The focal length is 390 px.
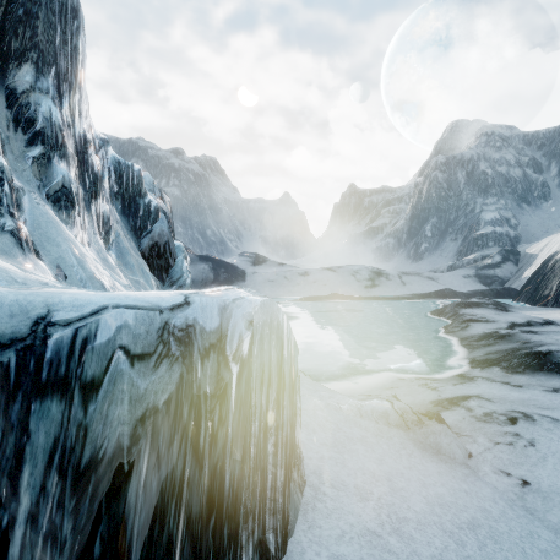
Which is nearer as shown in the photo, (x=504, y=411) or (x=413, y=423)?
(x=413, y=423)

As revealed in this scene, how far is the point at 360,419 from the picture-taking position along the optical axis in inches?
233

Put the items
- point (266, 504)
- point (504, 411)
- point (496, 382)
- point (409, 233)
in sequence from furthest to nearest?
point (409, 233) > point (496, 382) > point (504, 411) > point (266, 504)

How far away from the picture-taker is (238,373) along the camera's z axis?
5.70 feet

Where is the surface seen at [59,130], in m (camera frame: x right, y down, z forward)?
(-3.41, -2.36, 6.45)

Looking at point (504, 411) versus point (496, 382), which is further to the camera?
point (496, 382)

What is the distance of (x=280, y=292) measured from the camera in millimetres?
37284

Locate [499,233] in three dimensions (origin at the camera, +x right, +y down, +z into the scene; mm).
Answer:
(29881, -6367, 50024)

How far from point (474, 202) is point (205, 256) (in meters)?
46.1

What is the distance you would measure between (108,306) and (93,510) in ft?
2.10

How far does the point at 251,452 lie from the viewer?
2.00m

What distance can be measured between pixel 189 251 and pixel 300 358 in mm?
28332

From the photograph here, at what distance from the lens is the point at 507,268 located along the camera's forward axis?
134 ft

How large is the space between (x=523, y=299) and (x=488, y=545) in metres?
31.0

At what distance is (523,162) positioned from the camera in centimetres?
6323

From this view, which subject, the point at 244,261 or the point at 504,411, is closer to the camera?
the point at 504,411

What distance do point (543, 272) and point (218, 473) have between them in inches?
1323

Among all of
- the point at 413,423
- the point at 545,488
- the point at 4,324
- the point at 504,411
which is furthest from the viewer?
the point at 504,411

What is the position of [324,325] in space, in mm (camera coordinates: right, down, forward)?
(2563, 2482, 21895)

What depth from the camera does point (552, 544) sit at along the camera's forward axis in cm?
367

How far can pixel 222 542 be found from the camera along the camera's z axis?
66.9 inches

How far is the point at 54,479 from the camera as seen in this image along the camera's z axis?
1.30m

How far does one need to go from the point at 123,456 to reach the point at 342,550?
1982 millimetres
